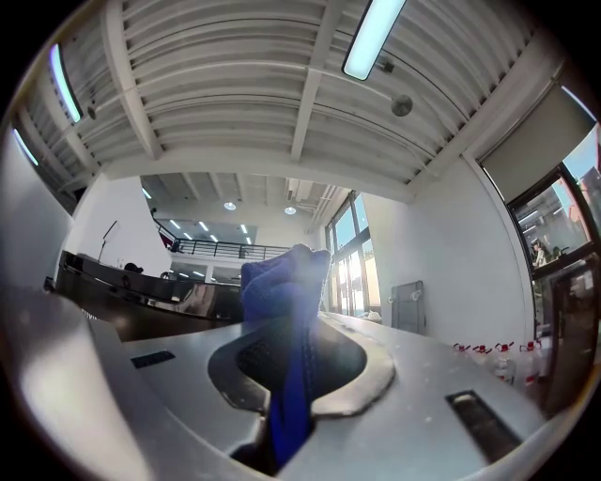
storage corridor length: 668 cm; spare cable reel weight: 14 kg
Question: How much distance lies between the surface at (365,305) and the blue cloth seen at (283,289), point to point? (in feet) Answer in JSON.
Answer: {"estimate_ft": 13.4}

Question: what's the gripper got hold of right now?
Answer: a bunched-up blue cloth

Question: How much more distant from the viewpoint is the surface at (417,163) than the surface at (377,129)? (in feet) Answer in JSON.
Answer: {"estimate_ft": 1.2}

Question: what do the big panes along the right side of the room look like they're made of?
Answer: glass

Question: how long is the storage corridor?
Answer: the storage corridor is 668 cm long.

Question: What's the range from the camera to the surface at (249,119)? (in feet) Answer in JSON.
Answer: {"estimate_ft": 3.9}

Question: From the surface at (249,119), how far is the surface at (282,135)? (in feet) Answer in JSON.
Answer: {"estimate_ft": 1.3}

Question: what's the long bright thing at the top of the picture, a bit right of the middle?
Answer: it's a ceiling light.

